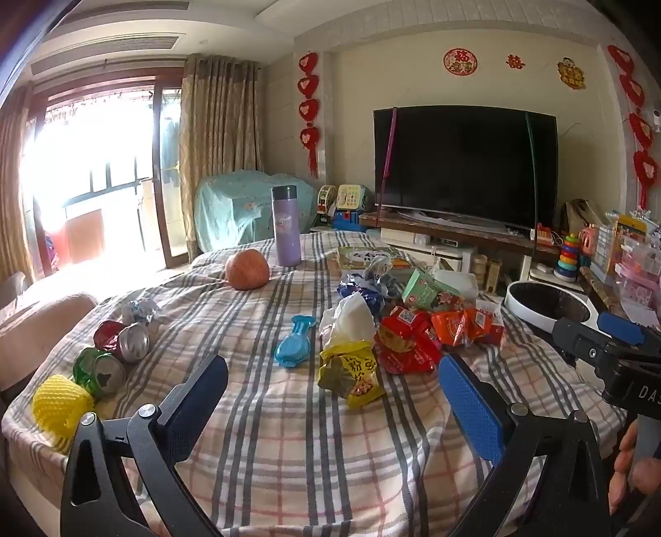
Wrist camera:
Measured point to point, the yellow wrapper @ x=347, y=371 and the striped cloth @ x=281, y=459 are 11 cm apart.
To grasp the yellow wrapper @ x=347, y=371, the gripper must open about 6 cm.
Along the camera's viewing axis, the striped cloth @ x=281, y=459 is 18 cm out.
